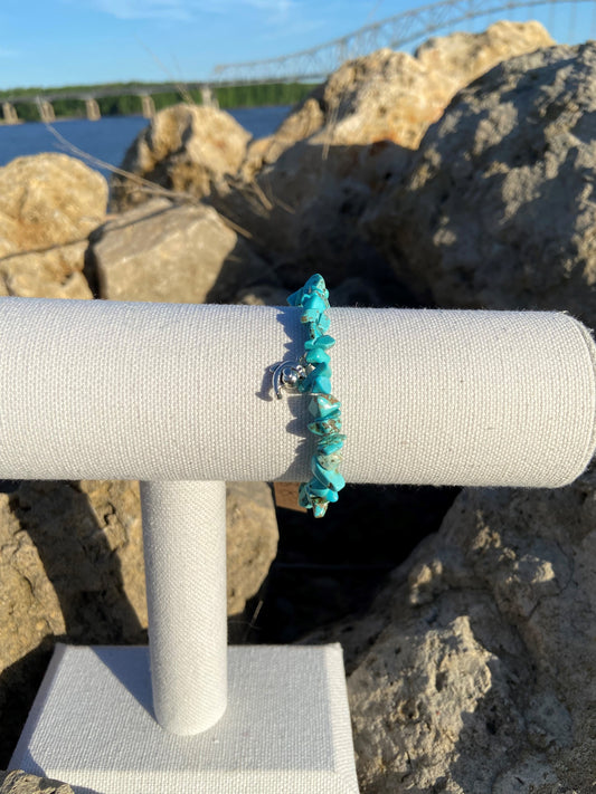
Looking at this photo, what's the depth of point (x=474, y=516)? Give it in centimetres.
33
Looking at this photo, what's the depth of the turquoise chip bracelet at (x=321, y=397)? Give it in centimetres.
22
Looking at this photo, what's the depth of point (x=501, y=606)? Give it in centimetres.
31
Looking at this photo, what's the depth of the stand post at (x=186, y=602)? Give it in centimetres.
27
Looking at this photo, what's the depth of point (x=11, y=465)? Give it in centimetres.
24
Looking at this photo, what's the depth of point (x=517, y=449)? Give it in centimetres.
23
